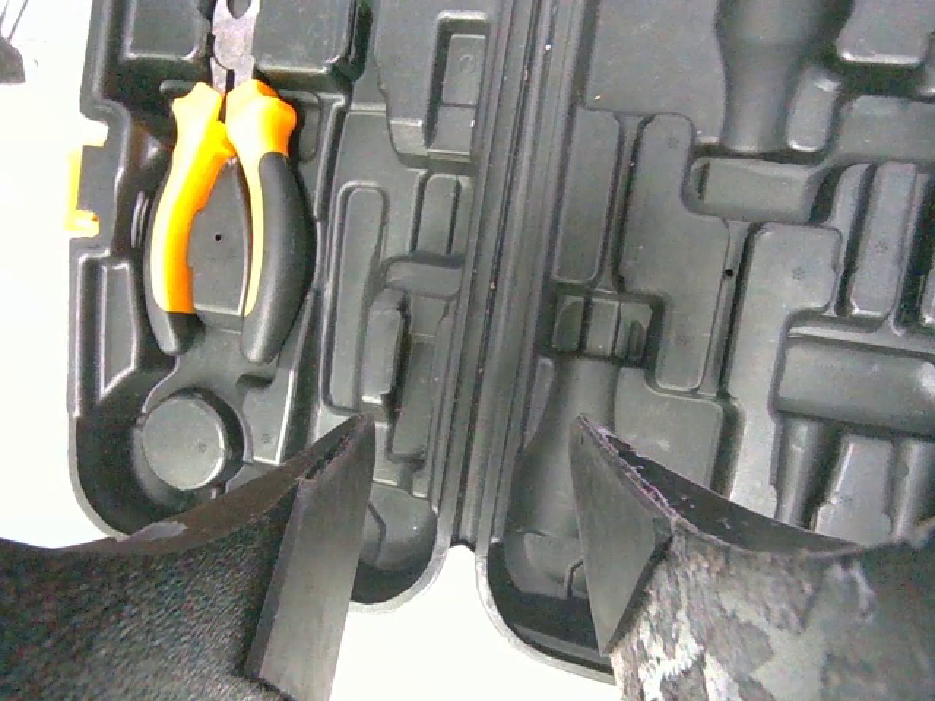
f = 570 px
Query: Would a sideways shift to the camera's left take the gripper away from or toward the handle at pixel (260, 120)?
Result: toward
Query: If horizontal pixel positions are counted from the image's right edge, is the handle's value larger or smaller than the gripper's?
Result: larger
